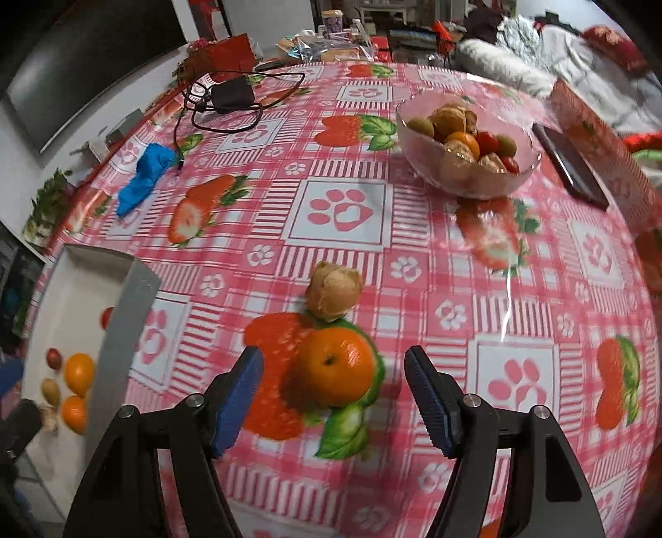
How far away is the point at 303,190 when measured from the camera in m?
0.197

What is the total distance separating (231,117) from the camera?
30.2 cm

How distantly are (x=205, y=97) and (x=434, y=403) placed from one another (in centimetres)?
46.3

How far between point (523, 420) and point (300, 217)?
7.12 inches

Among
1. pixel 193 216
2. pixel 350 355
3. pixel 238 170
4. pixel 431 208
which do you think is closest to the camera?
pixel 350 355

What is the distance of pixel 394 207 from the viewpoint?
18.0 centimetres

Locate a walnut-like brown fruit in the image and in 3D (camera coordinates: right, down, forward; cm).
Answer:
(334, 292), at (0.1, 0.5, 12.9)

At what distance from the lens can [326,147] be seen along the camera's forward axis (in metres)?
0.223

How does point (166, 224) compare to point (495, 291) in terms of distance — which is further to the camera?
point (166, 224)

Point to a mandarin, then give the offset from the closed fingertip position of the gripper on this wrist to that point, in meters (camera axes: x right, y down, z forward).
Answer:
(336,366), offset (0.000, -0.001, -0.024)

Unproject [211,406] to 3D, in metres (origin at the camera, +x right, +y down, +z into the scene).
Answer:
(-0.041, 0.041, 0.071)

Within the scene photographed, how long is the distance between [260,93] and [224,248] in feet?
1.121

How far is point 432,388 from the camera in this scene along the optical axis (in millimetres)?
82

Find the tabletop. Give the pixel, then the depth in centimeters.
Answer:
(343, 215), 18.0 centimeters

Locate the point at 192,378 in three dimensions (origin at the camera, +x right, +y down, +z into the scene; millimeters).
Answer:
(-89, 61, 135)

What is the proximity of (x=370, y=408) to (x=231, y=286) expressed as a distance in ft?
0.378

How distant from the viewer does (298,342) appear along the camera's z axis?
0.142m

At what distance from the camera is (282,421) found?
0.398 ft

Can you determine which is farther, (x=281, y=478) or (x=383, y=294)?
(x=383, y=294)

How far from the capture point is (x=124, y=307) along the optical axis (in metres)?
0.135
